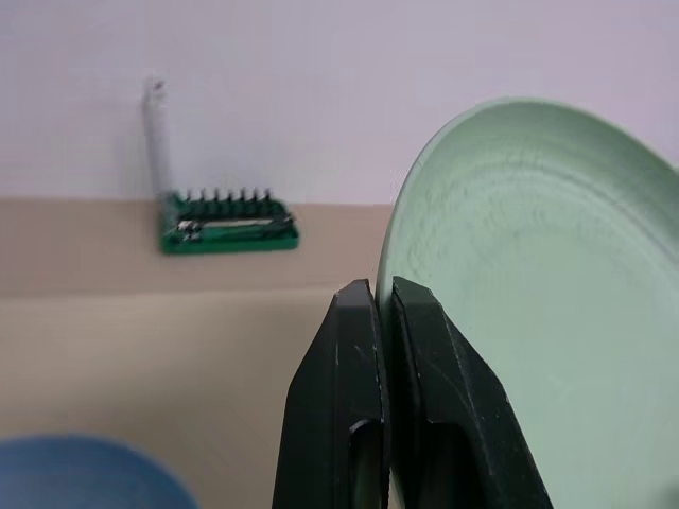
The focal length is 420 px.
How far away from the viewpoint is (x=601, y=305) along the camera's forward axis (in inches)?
6.38

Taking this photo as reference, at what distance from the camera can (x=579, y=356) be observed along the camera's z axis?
14.7cm

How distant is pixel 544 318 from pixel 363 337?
0.101 m

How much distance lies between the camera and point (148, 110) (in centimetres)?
46.8

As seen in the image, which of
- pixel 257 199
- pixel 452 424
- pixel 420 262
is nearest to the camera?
pixel 452 424

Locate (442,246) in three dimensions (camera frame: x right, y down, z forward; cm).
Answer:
(3.3, -0.3, 13.5)

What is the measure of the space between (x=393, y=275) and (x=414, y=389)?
39mm

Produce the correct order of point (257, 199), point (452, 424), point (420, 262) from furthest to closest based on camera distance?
point (257, 199) → point (420, 262) → point (452, 424)

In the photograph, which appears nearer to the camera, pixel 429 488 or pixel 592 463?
pixel 429 488

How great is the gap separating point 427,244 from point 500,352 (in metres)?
0.041

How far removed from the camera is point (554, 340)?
0.474 ft

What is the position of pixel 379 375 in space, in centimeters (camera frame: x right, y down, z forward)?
(0.6, 1.9, 6.5)

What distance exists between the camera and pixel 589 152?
169 millimetres

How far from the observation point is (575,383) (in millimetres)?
142

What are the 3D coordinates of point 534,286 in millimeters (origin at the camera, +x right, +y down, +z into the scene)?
(69, 11, 148)

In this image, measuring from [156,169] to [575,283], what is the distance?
481 mm

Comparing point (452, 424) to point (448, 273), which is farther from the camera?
point (448, 273)

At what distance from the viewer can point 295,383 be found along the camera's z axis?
0.219 ft

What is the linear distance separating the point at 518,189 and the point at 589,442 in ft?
0.297

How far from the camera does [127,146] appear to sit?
1.633 feet

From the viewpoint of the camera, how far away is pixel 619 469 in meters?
0.137

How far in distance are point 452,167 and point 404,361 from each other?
8.9 centimetres

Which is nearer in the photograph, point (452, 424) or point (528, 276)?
point (452, 424)
